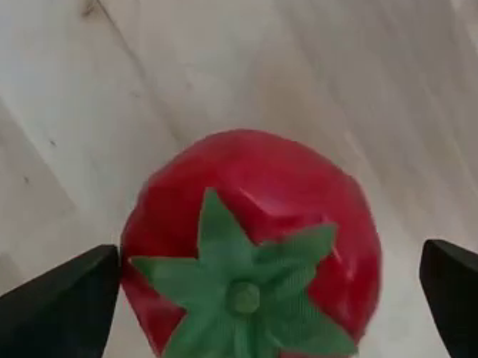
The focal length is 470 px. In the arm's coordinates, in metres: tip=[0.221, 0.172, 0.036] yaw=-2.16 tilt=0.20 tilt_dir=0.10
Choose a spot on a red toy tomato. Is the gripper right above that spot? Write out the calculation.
Red toy tomato: pixel (250, 240)
Going straight down, the gripper lands at: (282, 267)
Gap right in the picture ≈ -0.006 m
Gap up in the picture ≈ 0.011 m
Picture right, in the arm's axes = (cos(yaw), sin(yaw)) = (cos(-2.16), sin(-2.16)) = (-0.556, -0.831)
Picture up, in the arm's axes = (-sin(yaw), cos(yaw)) = (0.831, -0.556)
Move = gap right × picture right + gap up × picture up = -0.006 × (-0.556, -0.831) + 0.011 × (0.831, -0.556) = (0.012, -0.001) m
Target = tip + move = (0.221, 0.172) + (0.012, -0.001) = (0.233, 0.171) m
Length of the move = √(0.012² + (-0.001)²) = 0.012 m
Lined up (within 0.02 m)? 0.012 < 0.02, so yes
